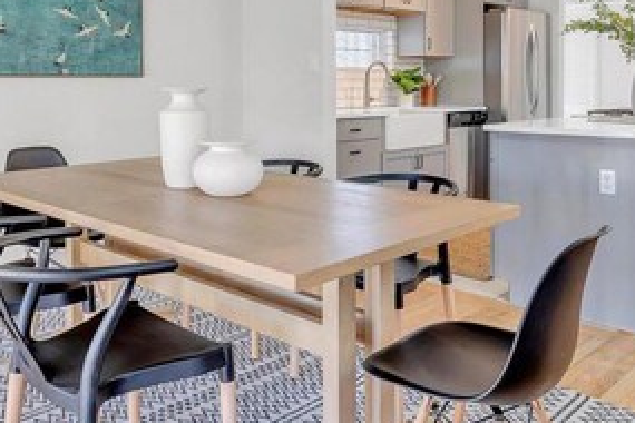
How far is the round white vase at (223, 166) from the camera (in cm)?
207.2
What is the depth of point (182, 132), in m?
2.24
